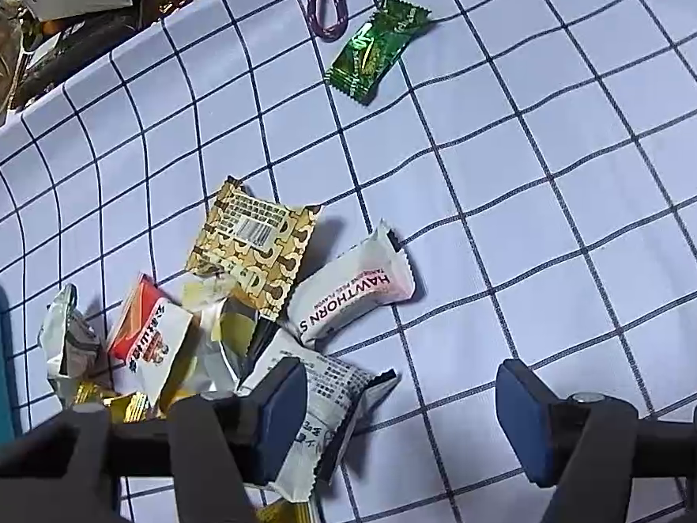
Guess the length of the white Hawthorn bar seen at (350, 297). Roughly is fine. Say it as you would aloud.
=> six centimetres
How far is the lone green candy seen at (378, 47) located from the gold patterned packet seen at (254, 246)? Roughly is fine. Say it as you would aloud.
=> eleven centimetres
The lone green candy seen at (378, 47) or the checked cloth seen at (664, 149), farther from camera?
=> the lone green candy
